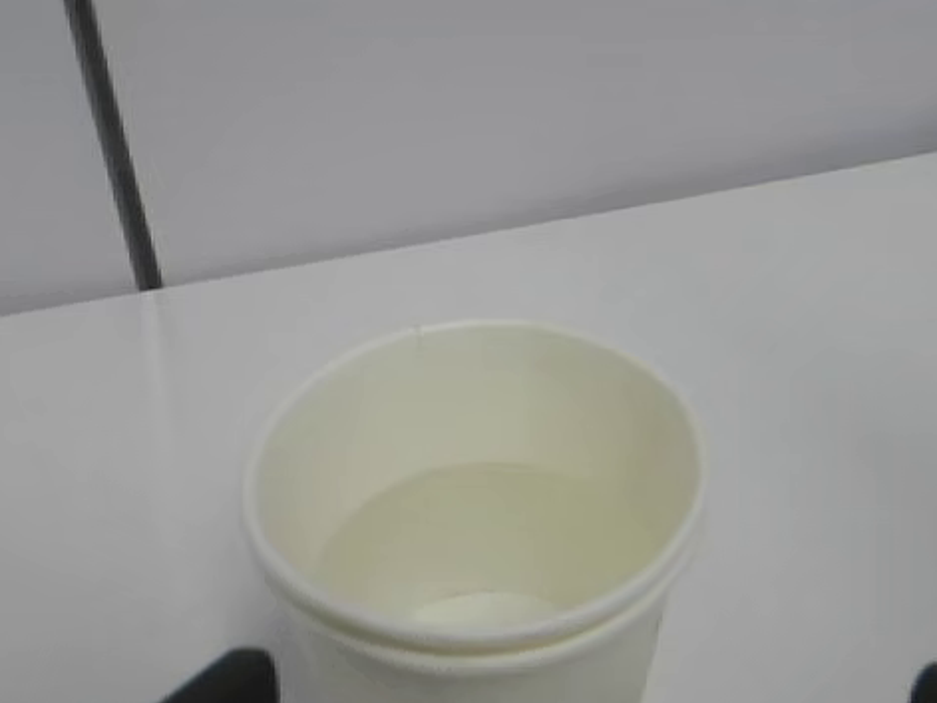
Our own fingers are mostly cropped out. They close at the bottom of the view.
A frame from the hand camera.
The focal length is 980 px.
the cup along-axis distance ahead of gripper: 7.9 cm
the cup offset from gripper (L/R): left by 2.5 cm
